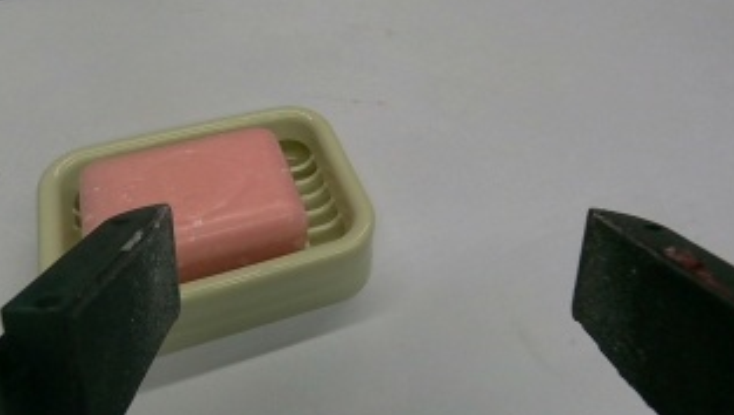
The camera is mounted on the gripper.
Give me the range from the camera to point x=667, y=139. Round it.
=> approx. 29 cm
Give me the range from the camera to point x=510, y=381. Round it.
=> approx. 20 cm
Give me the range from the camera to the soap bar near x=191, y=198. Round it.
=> approx. 18 cm
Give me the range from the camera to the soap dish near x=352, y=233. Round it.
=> approx. 19 cm
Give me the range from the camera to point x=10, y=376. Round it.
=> approx. 6 cm
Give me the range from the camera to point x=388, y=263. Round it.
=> approx. 22 cm
